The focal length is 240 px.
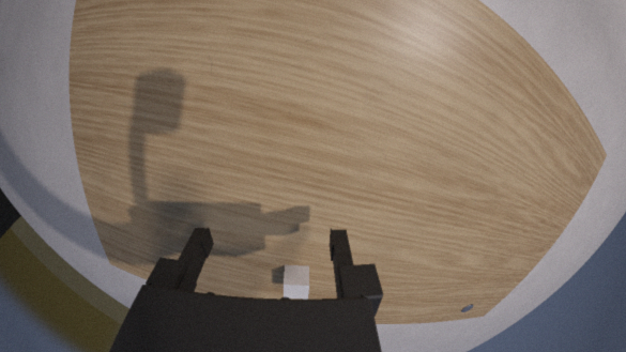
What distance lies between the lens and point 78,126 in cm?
14.9

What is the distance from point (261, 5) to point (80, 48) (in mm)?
168

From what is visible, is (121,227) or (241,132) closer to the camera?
(241,132)

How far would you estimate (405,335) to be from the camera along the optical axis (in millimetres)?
352

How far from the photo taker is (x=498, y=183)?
0.190 meters

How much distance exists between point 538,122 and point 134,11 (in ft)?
1.184

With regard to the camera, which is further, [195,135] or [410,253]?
[410,253]

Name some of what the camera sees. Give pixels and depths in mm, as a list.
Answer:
- block [296,281]: 215 mm

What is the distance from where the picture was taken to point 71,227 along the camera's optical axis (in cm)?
21.5

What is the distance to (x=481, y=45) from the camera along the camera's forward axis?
130 mm

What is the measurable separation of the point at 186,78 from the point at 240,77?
0.040m

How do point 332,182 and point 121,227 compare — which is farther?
point 121,227

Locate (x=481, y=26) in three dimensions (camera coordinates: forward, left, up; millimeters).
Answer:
(122, -125, 112)

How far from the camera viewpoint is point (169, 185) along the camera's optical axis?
184 millimetres

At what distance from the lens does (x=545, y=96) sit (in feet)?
0.472

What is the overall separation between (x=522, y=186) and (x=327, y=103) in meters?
0.233

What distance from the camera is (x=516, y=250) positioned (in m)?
0.249

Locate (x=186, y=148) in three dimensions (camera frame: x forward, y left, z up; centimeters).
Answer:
(16.8, 9.8, 2.2)
